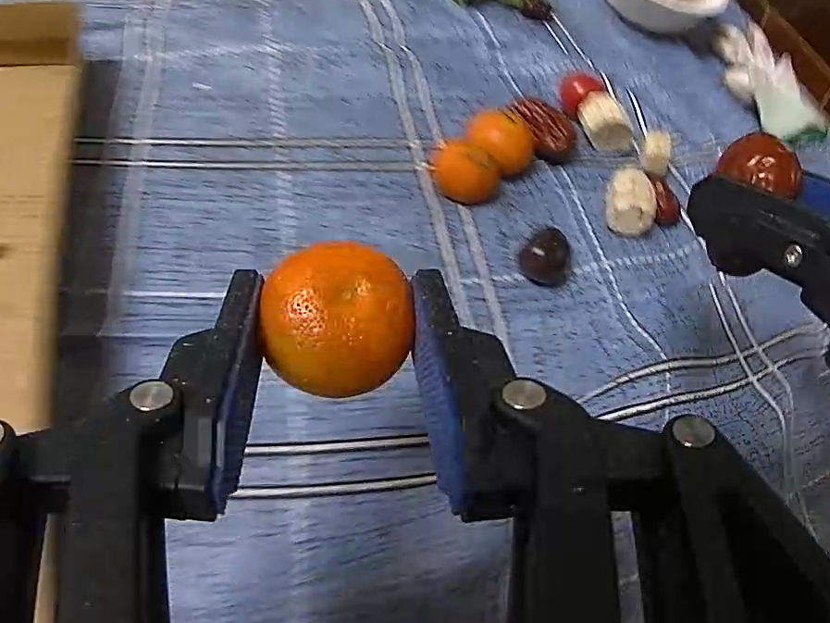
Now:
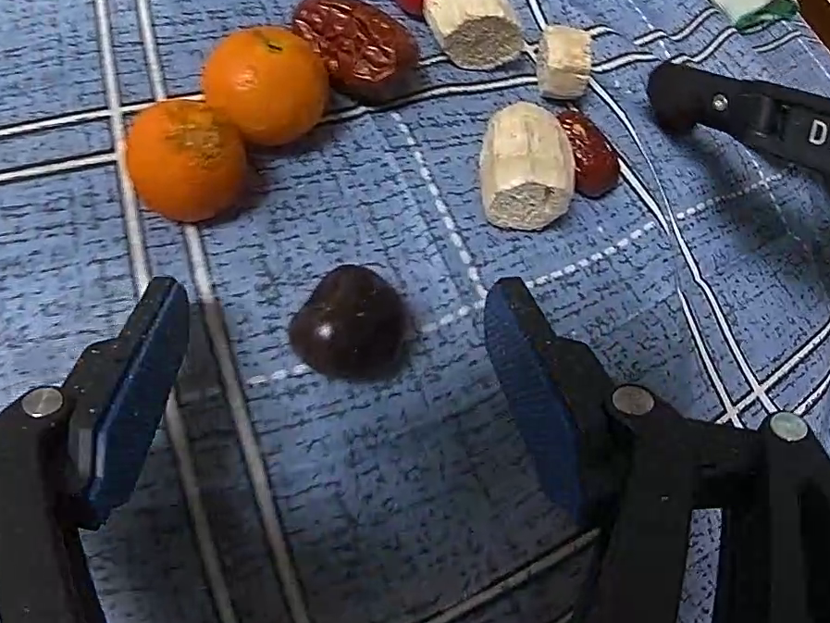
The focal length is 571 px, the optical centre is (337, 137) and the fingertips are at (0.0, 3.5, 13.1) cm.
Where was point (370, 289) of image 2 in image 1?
[559, 241]
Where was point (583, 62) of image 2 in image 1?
[666, 152]
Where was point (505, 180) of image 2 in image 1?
[620, 205]
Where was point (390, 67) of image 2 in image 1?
[565, 143]
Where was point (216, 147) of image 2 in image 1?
[489, 167]
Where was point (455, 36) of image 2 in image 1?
[597, 132]
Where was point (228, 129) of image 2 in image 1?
[492, 160]
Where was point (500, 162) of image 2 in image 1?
[617, 195]
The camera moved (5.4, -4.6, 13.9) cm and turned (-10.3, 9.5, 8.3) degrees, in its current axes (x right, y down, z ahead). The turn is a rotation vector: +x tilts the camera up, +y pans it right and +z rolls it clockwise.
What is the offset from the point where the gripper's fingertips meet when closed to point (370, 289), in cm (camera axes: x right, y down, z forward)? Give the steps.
Match in image 1: (559, 241)
Lens distortion: small
Corrected for the turn = (559, 241) rotated by (10.3, -9.5, -8.3) degrees = (458, 110)
Shift in y = 110 - 289 = -179 px
Pixels from centre = 110 - 137 = -27 px
Depth = (focal length * move down - pixels from centre * move ahead) / shift = (571 * (-4.6) - (-27) * 13.9) / (-179) = (-2626.6 - (-375.3)) / (-179) = -2251.3 / (-179) = 12.6 cm
Right of the camera = (x - centre x) * depth / focal length = (370 - 337) * 12.6 / 571 = 0.7 cm
Down from the camera = (y - centre y) * depth / focal length = (289 - 137) * 12.6 / 571 = 3.4 cm
Offset = (right, down, depth) - fingertips = (0.7, 3.4, 12.6) - (0.0, 3.5, 13.1) = (0.7, -0.1, -0.5) cm
Between the fingers? yes
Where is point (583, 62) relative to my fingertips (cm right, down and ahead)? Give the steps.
Match in image 1: (666, 152)
Lens distortion: large, but it has little effect on this depth
Corrected for the turn = (666, 152) rotated by (10.3, -9.5, -8.3) degrees = (546, 13)
Shift in y = 13 - 62 = -49 px
Pixels from centre = 13 - 137 = -124 px
Depth = (focal length * move down - pixels from centre * move ahead) / shift = (571 * (-4.6) - (-124) * 13.9) / (-49) = (-2626.6 - (-1723.6)) / (-49) = -903 / (-49) = 18.4 cm
Right of the camera: about 8.5 cm
Down from the camera: about -2.6 cm
Offset = (right, down, depth) - fingertips = (8.5, -2.6, 18.4) - (0.0, 3.5, 13.1) = (8.5, -6.1, 5.3) cm
Between the fingers? no
